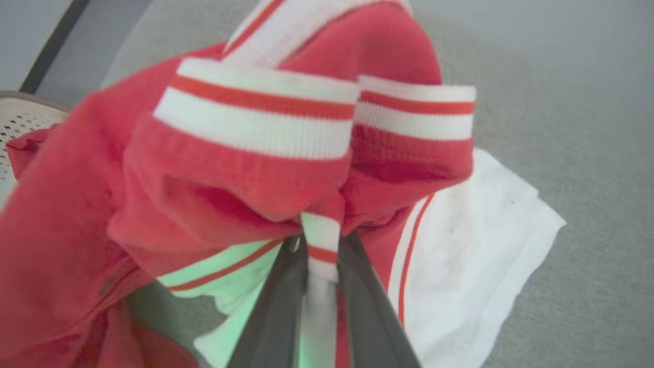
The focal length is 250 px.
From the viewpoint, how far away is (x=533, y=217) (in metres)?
0.168

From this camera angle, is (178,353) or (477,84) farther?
(477,84)

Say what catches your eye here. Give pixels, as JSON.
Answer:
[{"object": "garment", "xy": [245, 169]}]

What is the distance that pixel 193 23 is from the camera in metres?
0.206

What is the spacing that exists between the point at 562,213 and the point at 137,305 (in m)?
0.291

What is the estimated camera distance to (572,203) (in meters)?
0.177

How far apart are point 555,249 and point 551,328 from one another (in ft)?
0.171

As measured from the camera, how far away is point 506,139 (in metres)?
0.185

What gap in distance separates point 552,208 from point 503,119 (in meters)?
0.073

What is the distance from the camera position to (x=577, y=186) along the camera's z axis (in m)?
0.181

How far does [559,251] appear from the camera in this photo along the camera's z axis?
168 millimetres

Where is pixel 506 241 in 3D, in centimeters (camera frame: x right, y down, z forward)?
(11.2, 4.2, 15.5)

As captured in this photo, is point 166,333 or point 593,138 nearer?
point 166,333

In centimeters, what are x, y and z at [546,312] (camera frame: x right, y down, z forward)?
(14.4, 9.0, 15.8)

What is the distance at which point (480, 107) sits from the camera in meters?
0.191

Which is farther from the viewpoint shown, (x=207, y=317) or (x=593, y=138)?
(x=593, y=138)

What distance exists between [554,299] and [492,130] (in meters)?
0.123

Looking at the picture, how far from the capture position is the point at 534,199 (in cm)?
17.2
